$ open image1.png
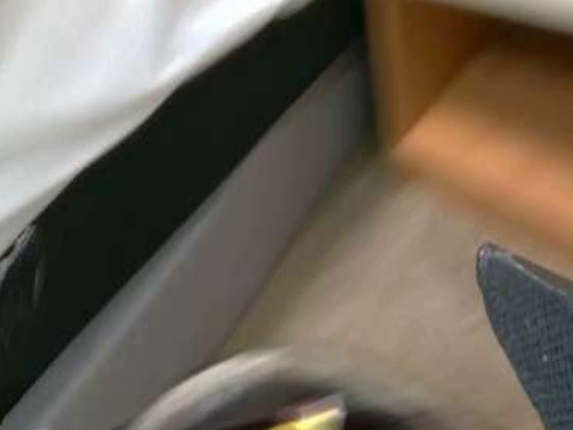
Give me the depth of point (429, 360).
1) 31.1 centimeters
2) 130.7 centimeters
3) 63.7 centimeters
3
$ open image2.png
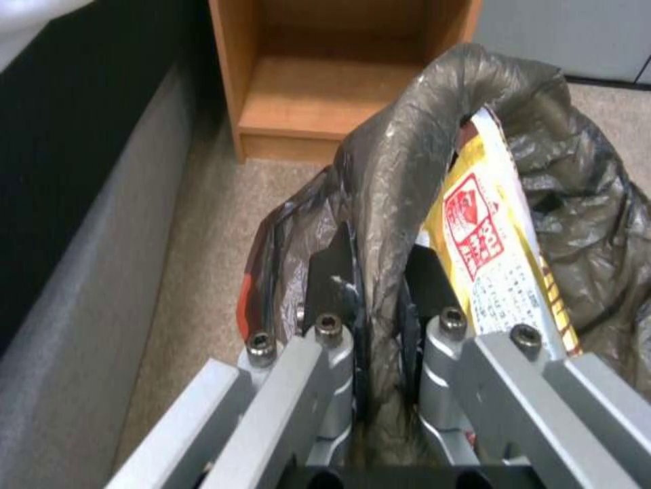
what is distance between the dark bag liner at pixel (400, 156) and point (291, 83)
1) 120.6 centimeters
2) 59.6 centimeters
2
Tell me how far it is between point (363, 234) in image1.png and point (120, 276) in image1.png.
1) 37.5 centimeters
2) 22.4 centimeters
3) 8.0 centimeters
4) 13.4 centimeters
1
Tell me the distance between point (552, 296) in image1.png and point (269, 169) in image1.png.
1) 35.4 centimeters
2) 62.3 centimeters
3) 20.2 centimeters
2
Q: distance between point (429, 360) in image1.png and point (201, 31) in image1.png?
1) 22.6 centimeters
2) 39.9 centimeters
2
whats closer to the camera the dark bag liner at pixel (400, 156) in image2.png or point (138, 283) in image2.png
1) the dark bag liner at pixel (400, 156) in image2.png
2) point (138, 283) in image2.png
1
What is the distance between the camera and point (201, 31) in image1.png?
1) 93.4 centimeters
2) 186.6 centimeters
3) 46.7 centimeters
3
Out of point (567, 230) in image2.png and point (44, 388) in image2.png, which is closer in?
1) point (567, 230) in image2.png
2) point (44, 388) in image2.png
1
